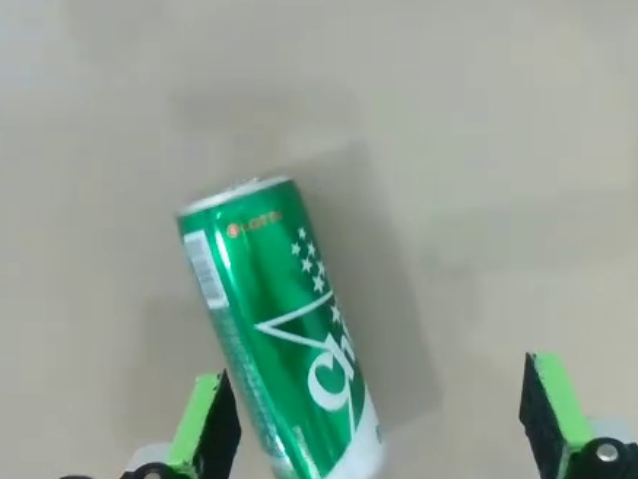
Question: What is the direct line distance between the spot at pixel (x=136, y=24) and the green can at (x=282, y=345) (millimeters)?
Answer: 161 mm

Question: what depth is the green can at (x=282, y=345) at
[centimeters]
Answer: 19.0 cm

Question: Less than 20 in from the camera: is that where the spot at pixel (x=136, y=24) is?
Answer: Yes

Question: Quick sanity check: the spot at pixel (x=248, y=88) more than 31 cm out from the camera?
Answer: No

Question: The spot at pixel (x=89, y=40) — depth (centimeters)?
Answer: 22.5 cm

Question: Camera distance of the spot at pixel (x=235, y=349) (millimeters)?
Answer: 195 mm

